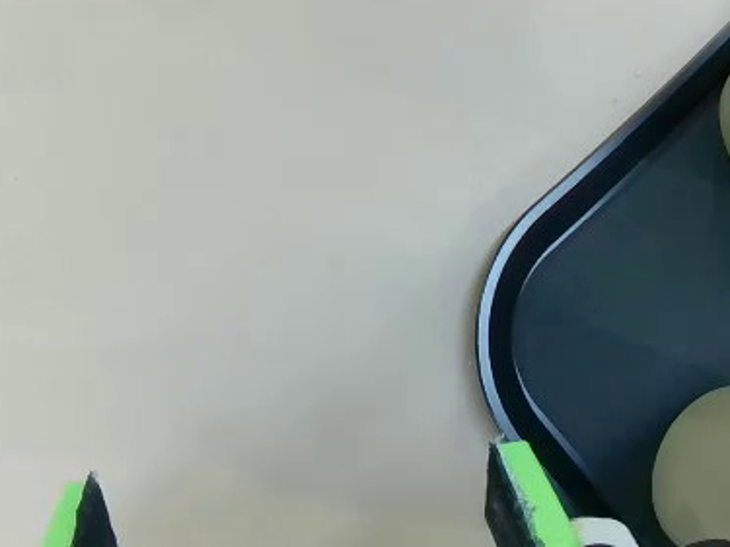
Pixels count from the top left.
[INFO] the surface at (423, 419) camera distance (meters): 0.24
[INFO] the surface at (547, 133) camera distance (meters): 0.25
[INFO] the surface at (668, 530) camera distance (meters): 0.22
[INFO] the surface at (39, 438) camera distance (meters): 0.23
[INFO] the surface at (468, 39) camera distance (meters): 0.26
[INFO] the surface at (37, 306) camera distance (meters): 0.24
